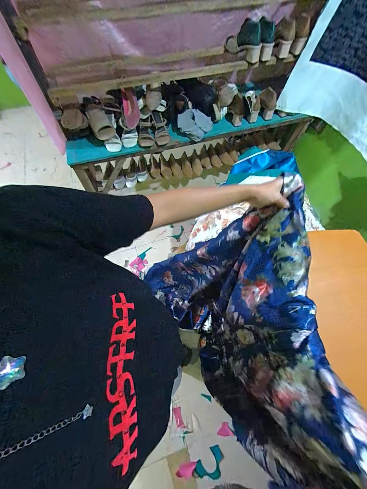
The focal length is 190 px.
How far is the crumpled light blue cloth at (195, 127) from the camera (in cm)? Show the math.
Edge pixels: (178, 114), (208, 132)
Real size ≈ 20.1 cm
Apparent size = √((208 − 178)² + (132 − 114)²) = 35 px
Depth = focal length × real size ÷ apparent size = 190 × 20.1 ÷ 35 = 109.1 cm
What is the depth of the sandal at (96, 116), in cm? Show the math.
Edge pixels: (85, 97), (108, 140)
Real size ≈ 26.2 cm
Apparent size = √((108 − 85)² + (140 − 97)²) = 49 px
Depth = focal length × real size ÷ apparent size = 190 × 26.2 ÷ 49 = 101.6 cm
